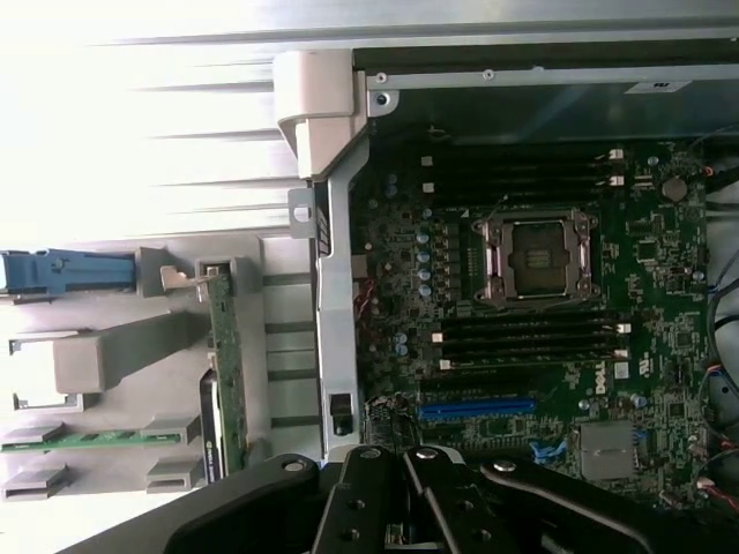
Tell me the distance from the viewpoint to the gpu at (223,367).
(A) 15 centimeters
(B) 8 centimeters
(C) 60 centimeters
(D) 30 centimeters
(D)
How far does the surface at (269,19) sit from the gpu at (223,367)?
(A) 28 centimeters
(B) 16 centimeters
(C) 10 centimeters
(A)
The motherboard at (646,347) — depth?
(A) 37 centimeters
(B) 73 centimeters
(A)
